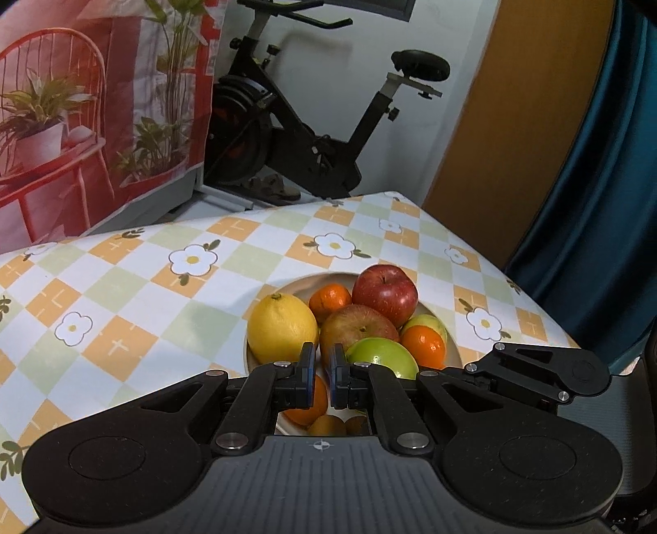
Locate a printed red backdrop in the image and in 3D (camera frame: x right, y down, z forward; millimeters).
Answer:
[82,123], at (-606, -389, 522)

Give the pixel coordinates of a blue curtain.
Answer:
(596, 185)

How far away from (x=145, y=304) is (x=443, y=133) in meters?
1.297

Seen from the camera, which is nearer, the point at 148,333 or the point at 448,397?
the point at 448,397

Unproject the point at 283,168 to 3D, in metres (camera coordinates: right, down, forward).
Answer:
(-0.164, -0.454, 1.211)

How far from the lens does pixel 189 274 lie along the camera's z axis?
30.4 cm

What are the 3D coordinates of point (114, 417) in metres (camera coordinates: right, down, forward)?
(-0.053, 0.035, 0.059)

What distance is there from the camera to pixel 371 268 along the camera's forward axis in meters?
0.282

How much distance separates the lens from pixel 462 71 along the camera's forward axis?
3.155 ft

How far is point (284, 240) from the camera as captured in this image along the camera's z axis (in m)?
0.384

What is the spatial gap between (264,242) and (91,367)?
0.245 metres

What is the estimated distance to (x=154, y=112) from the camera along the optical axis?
0.756 meters

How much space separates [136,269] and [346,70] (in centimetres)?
123.8

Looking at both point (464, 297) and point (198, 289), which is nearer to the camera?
point (198, 289)

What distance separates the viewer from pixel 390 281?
265 millimetres

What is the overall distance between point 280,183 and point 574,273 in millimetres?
1145

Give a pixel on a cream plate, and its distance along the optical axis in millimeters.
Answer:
(300, 284), 291 millimeters

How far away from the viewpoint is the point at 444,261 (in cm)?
43.0

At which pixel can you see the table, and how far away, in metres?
[123, 296], 0.260 metres

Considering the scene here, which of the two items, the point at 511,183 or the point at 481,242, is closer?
the point at 511,183

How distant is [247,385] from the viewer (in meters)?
0.088

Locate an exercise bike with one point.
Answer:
(296, 123)

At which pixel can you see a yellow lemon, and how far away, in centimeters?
[281,327], 20.9 centimeters
